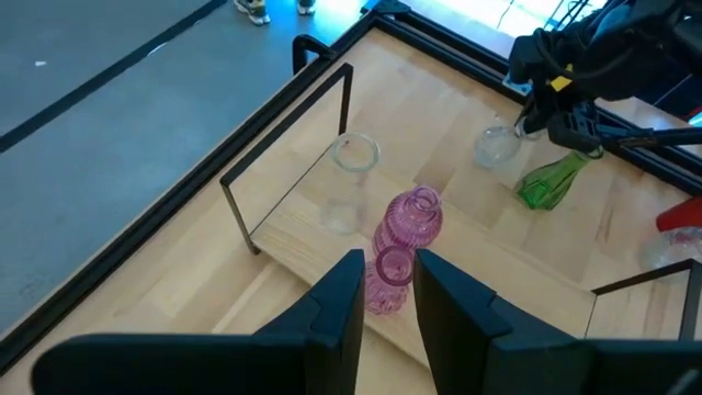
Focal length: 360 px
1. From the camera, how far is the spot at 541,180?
21.0 inches
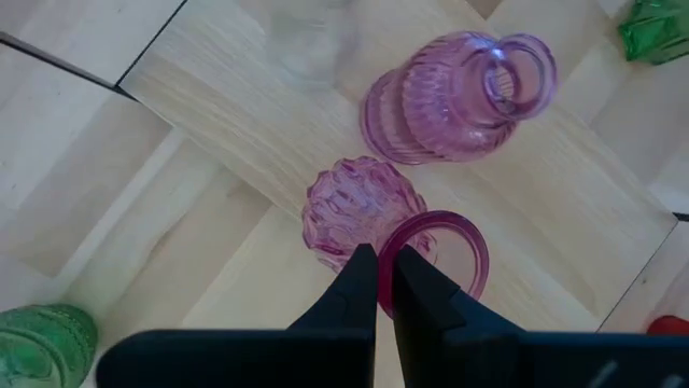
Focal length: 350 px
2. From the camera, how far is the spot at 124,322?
10.6 inches
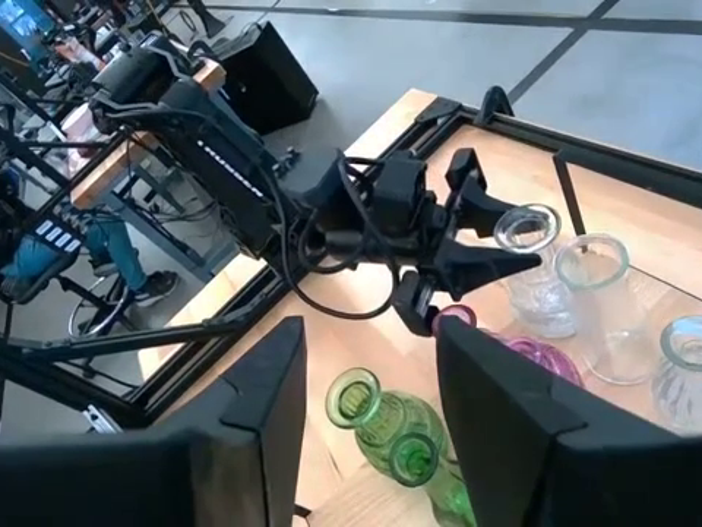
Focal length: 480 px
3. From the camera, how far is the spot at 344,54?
121.9 inches
